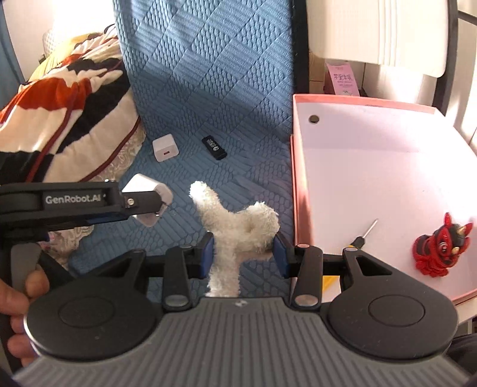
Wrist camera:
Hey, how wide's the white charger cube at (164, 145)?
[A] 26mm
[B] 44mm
B
